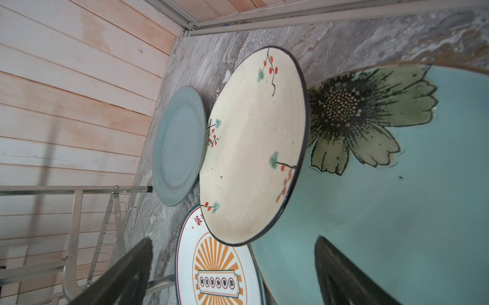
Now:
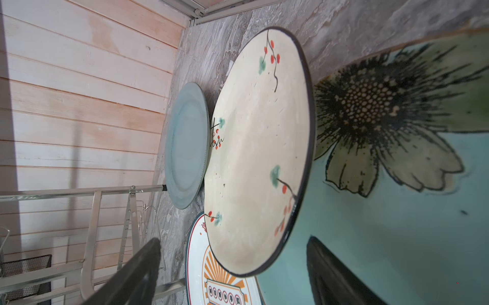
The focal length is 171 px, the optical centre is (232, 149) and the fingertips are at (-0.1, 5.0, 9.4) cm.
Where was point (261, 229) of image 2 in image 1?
[262, 204]
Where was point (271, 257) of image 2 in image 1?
[272, 219]
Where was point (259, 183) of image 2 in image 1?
[258, 169]
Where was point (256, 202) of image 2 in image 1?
[256, 184]
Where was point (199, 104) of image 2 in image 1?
[195, 106]
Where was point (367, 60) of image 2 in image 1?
[341, 76]
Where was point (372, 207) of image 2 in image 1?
[345, 182]
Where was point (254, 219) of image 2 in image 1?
[254, 198]
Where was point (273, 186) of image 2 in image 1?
[272, 168]
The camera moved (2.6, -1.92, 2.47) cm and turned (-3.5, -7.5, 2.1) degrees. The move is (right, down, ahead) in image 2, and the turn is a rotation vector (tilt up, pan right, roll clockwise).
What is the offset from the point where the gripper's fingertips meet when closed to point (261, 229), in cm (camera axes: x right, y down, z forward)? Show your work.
Match in image 1: (262, 204)
Lens distortion: small
Corrected for the turn = (262, 204) rotated by (3.5, 7.5, -2.1) degrees = (287, 193)
Parallax in y = 193 - 229 = -36 px
Pixels from centre = 193 - 149 = 44 px
Depth = (focal length * move down - pixels from centre * move ahead) / parallax = (171 * (-1.92) - 44 * 2.47) / (-36) = (-328.32 - 108.68) / (-36) = -437 / (-36) = 12.1 cm
Right of the camera ≈ 2.1 cm
Down from the camera ≈ 5.3 cm
From the fingertips = (right, down, depth) - fingertips = (2.1, 5.3, 12.1) - (-0.1, 5.0, 9.4) = (2.2, 0.3, 2.7) cm
Is that point where the fingertips would close? no
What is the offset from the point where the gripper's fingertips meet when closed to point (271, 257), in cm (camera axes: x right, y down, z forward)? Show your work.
Match in image 1: (272, 219)
Lens distortion: small
Corrected for the turn = (272, 219) rotated by (3.5, 7.5, -2.1) degrees = (298, 208)
Parallax in y = 208 - 257 = -49 px
Pixels from centre = 208 - 149 = 59 px
Depth = (focal length * move down - pixels from centre * move ahead) / parallax = (171 * (-1.92) - 59 * 2.47) / (-49) = (-328.32 - 145.73) / (-49) = -474.05 / (-49) = 9.7 cm
Right of the camera ≈ 2.2 cm
Down from the camera ≈ 5.7 cm
From the fingertips = (right, down, depth) - fingertips = (2.2, 5.7, 9.7) - (-0.1, 5.0, 9.4) = (2.3, 0.7, 0.3) cm
Is that point where the fingertips would close? maybe
